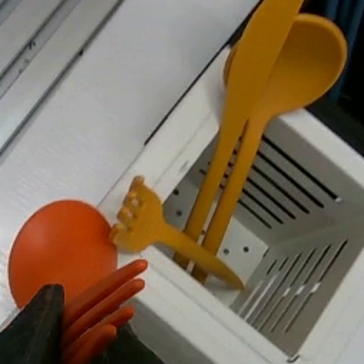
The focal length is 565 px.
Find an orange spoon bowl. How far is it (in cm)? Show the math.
Position in the image: (57, 248)
Opposite edges: (8, 257), (113, 246)
Span in pixels = √((113 - 8)² + (257 - 246)²) = 106 px
Actual span ≈ 3.4 cm
Distance = focal length · actual span / span in pixels = 565 · 3.4 / 106 = 18.1 cm
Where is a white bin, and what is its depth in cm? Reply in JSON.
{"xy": [257, 343], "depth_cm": 20.3}
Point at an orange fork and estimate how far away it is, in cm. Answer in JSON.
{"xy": [106, 300], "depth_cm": 13.2}
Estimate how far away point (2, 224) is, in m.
0.33
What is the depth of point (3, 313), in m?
0.32
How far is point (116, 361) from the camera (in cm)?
9.4
